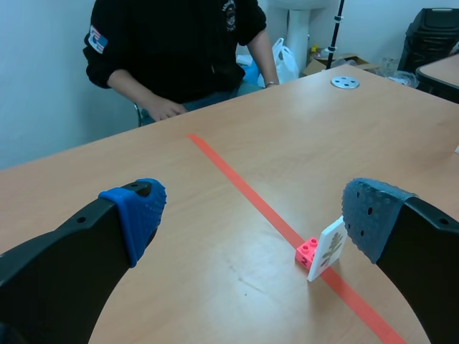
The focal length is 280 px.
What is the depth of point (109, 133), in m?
1.06
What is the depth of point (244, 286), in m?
0.34
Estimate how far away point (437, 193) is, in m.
0.45
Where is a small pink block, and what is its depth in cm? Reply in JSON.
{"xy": [306, 251], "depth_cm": 35.2}
